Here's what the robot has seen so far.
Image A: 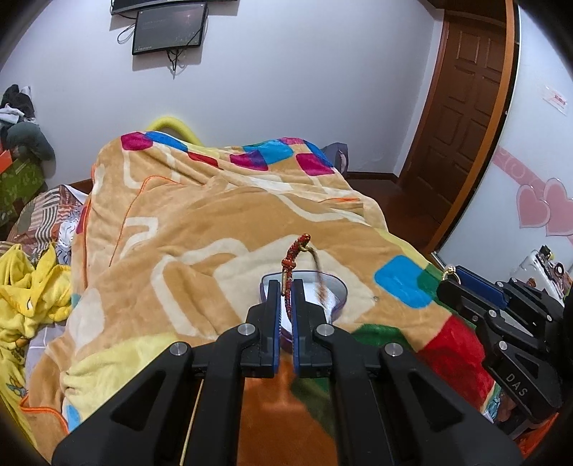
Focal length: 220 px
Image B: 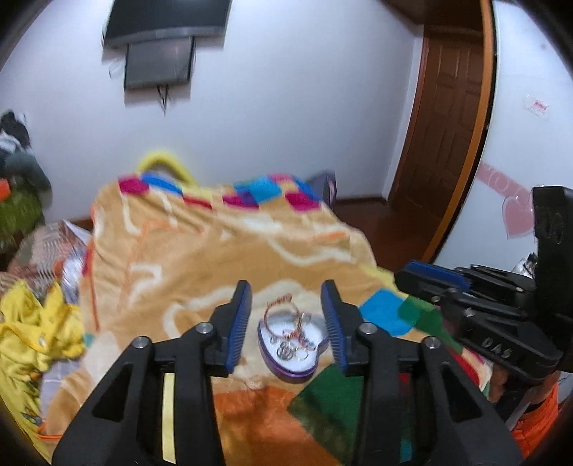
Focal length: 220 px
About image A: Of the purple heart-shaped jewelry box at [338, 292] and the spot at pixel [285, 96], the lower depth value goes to the purple heart-shaped jewelry box at [338, 292].
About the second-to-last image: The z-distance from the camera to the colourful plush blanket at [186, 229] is 311 millimeters.
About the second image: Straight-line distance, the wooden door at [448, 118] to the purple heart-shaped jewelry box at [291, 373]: 2068 millimeters.
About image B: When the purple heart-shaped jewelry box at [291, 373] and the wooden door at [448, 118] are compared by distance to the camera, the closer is the purple heart-shaped jewelry box.
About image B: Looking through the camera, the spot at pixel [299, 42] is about 1064 millimeters away.
